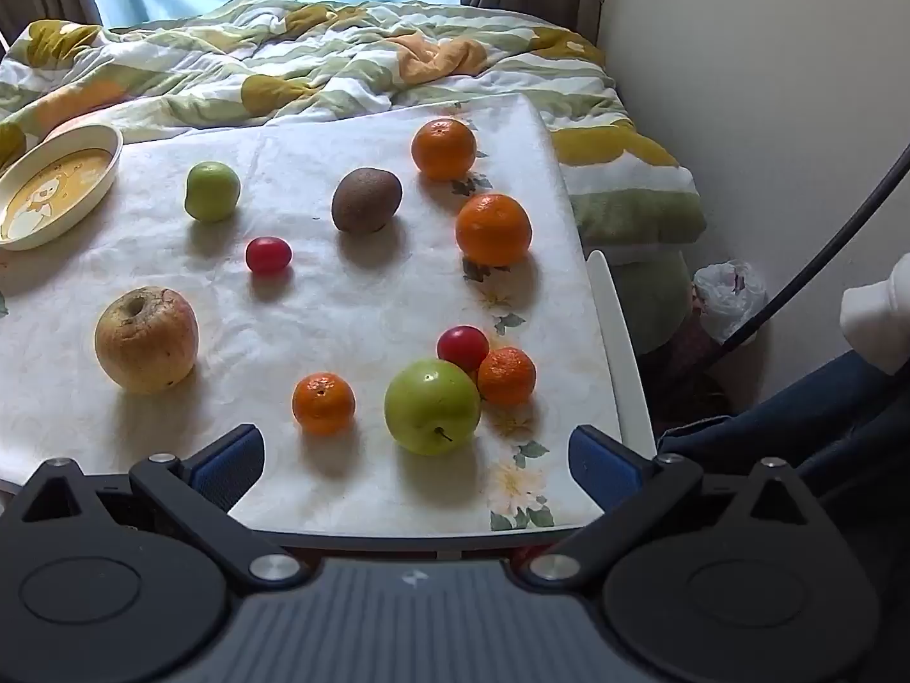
1. If the picture were reflected across its vertical centre line, is the large yellow apple at column 146, row 339 then to the right or left of the kiwi at column 366, row 199?
right
2. Drag the empty duck-print bowl at column 55, row 189 horizontally toward the nearest side edge of the frame. Which of its sides is at the back, left or right?
right
3. If a vertical crop line were drawn between the small orange at column 323, row 402 and the large yellow apple at column 146, row 339, which side, left or right, should you keep to retain the large yellow apple at column 146, row 339?
left
4. Is the strip of image to the left of the white chair rail at column 614, row 333 wider than the strip to its right?
yes
5. Which of the kiwi at column 366, row 199 or the large yellow apple at column 146, row 339 has the larger y coordinate if y increases upward in the image?
the kiwi
